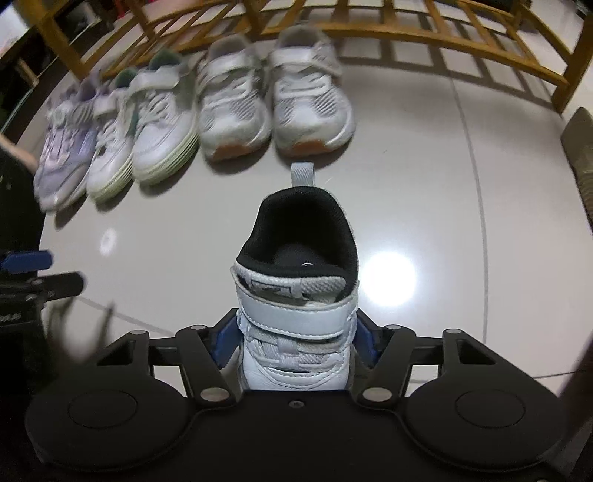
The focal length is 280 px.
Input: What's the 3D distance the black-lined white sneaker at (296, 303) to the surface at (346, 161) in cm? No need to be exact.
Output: In the real scene, the black-lined white sneaker at (296, 303) and the surface at (346, 161) are separated by 16 centimeters, point to point.
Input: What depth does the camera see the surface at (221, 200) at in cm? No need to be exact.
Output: From where the picture was taken, the surface at (221, 200) is about 23 centimeters away.
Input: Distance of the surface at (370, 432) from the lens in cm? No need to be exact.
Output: The camera sees the surface at (370, 432) at a depth of 4 centimeters.
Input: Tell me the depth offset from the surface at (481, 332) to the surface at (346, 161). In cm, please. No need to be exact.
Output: The depth offset of the surface at (346, 161) relative to the surface at (481, 332) is 7 centimeters.
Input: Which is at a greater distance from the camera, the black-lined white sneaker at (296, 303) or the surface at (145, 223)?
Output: Between the black-lined white sneaker at (296, 303) and the surface at (145, 223), the more distant from the lens is the surface at (145, 223).
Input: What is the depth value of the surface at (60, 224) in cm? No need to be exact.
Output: By my estimate, the surface at (60, 224) is 28 centimeters from the camera.
